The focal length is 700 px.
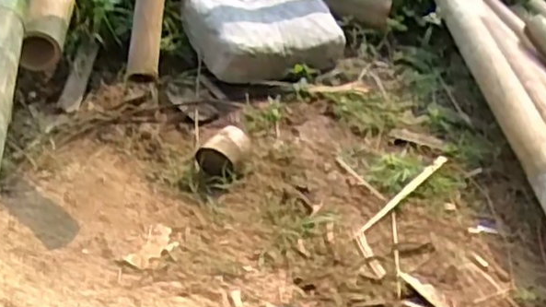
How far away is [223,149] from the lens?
0.97m

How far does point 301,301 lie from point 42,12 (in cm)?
59.6

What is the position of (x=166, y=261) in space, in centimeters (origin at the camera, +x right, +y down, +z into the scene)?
(-13.1, 13.2, 84.8)

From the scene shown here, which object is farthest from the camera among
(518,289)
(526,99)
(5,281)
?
(526,99)

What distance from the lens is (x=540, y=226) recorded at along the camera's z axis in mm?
974

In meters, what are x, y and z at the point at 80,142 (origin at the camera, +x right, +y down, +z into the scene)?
(-0.286, -0.016, 1.021)

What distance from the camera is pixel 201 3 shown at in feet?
3.82

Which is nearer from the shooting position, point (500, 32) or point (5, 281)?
point (5, 281)

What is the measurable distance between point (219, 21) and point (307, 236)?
416 millimetres

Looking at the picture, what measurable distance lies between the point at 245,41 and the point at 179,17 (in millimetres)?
143

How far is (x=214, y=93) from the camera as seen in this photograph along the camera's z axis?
1140 mm

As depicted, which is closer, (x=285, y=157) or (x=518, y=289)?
(x=518, y=289)

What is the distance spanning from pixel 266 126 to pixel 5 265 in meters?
0.45

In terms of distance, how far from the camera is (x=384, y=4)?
1301 mm

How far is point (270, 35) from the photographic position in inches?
45.49

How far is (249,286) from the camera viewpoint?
0.84 metres

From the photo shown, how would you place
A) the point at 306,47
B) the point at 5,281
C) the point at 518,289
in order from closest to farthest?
the point at 5,281 < the point at 518,289 < the point at 306,47

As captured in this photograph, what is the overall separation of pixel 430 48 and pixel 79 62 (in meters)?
0.62

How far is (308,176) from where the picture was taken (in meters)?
1.01

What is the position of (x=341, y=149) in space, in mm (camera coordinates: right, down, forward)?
(103, -6, 1067)

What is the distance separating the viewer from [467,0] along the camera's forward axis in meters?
1.29

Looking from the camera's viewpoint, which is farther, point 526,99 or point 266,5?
point 266,5

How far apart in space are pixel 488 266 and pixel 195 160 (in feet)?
1.36
